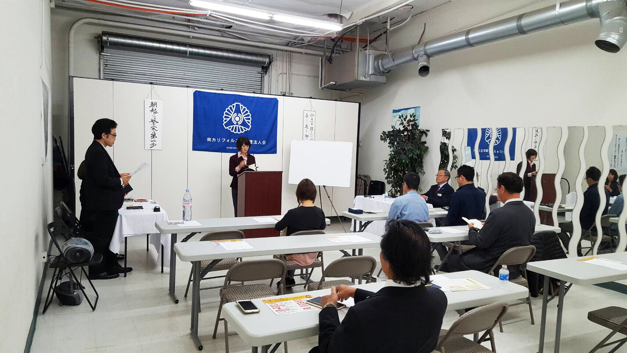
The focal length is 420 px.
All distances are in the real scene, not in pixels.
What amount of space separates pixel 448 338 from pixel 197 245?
1857mm

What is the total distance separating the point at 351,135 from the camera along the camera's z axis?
8508 mm

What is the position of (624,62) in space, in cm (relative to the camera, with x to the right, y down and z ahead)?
(349, -127, 467)

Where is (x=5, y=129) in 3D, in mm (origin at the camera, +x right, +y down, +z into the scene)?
(-1404, -212, 1898)

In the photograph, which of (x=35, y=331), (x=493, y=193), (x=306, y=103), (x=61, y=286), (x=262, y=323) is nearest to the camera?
(x=262, y=323)

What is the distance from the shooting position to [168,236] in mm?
4473

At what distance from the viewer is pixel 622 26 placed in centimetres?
417

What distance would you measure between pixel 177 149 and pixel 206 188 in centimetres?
82

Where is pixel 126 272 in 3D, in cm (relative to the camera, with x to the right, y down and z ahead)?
(-206, 106, 461)

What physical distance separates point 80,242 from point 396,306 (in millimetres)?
3002

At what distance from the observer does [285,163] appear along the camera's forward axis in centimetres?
786

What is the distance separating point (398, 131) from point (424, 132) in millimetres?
488

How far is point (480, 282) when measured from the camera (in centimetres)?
249

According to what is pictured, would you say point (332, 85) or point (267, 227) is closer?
point (267, 227)

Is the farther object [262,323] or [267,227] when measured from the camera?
[267,227]

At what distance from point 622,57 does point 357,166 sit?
5.13 meters

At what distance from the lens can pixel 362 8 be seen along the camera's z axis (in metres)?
7.29

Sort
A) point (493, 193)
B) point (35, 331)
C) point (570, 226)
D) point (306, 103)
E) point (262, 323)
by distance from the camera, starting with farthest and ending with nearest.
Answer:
point (306, 103) → point (493, 193) → point (570, 226) → point (35, 331) → point (262, 323)

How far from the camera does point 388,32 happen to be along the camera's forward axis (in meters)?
8.05

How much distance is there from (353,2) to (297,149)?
2.68 m

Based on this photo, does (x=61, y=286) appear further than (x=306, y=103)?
No

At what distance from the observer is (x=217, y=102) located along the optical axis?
23.6 ft

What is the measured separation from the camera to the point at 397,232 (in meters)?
1.63
